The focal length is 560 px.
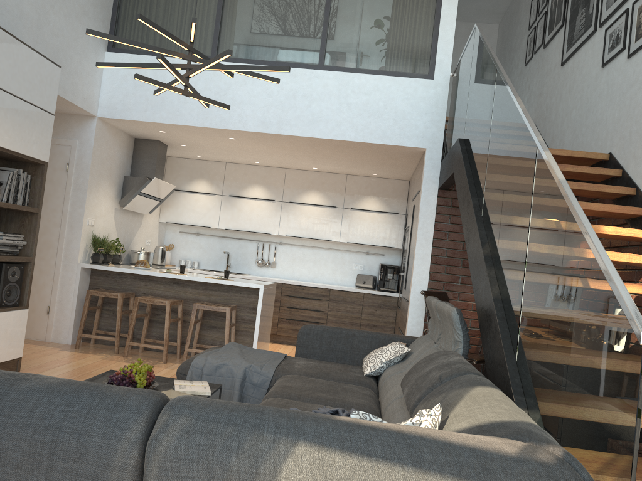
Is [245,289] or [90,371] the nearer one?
[90,371]

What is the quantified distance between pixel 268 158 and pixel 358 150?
1.56 m

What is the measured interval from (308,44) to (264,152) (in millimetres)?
1526

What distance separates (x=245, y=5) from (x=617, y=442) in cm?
557

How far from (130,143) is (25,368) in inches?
122

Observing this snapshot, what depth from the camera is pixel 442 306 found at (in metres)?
3.31

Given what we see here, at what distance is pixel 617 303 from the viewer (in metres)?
1.48

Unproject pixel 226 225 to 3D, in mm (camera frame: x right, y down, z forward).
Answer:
(-1332, -212, 7823)

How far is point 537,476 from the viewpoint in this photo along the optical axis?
1249 mm

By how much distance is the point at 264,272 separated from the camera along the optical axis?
8070 mm

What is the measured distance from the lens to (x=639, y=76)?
408cm

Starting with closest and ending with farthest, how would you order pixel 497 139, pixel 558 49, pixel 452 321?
pixel 452 321
pixel 497 139
pixel 558 49

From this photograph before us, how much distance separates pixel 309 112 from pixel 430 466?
4.80 metres

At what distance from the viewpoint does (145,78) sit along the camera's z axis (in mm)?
2942

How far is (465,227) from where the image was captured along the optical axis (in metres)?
3.72

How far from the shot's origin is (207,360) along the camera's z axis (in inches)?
144

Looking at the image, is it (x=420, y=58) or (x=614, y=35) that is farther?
(x=420, y=58)

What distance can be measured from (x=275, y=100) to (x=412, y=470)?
4.93 metres

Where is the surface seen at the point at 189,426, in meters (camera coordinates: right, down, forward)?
(-0.31, 0.44, 1.32)

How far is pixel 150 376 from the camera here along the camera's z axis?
308 cm

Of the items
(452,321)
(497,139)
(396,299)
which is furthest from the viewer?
(396,299)

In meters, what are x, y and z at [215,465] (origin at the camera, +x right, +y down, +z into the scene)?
(-0.24, 0.51, 1.27)

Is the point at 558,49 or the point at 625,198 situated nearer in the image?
the point at 625,198
